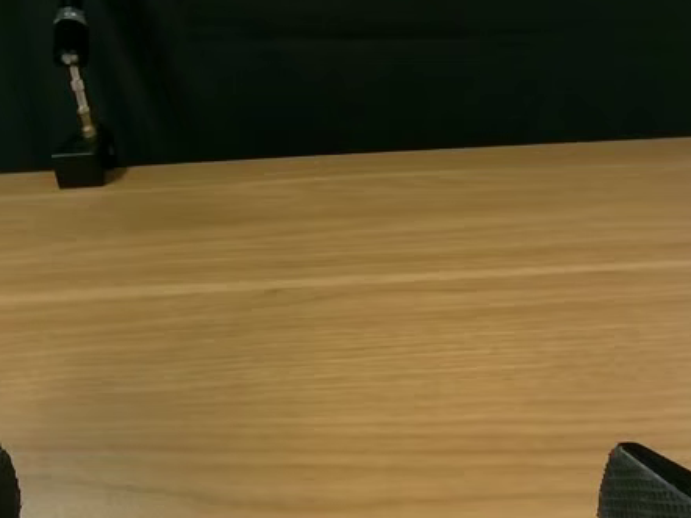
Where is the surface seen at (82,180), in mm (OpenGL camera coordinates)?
(-253, 75, -565)

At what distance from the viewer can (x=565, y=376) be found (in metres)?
0.335

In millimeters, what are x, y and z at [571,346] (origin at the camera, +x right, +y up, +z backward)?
(129, -50, -356)

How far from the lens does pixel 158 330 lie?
376mm

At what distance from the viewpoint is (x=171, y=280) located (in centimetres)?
42.4

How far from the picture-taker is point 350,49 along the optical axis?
65.9 centimetres

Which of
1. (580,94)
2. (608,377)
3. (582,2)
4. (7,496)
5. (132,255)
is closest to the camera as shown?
(7,496)

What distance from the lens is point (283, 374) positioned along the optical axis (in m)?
0.340

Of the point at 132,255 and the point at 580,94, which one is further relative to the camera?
the point at 580,94

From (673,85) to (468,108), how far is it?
0.223m

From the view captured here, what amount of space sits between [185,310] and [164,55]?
382mm

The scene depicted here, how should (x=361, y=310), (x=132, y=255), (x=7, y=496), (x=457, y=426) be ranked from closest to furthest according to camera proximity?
(x=7, y=496)
(x=457, y=426)
(x=361, y=310)
(x=132, y=255)

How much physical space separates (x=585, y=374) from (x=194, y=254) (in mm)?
278

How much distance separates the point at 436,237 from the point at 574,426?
0.643 ft

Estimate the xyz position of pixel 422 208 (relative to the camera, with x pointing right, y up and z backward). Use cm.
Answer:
(6.3, 4.1, -50.7)

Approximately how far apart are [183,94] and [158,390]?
1.462 ft

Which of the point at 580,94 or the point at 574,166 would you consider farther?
the point at 580,94

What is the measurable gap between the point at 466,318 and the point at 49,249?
0.324m

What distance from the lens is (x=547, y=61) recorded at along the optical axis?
671mm

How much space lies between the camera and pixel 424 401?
0.321 metres

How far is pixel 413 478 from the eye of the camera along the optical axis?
28.0 centimetres

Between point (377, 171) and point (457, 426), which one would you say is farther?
point (377, 171)

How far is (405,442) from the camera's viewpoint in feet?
0.976
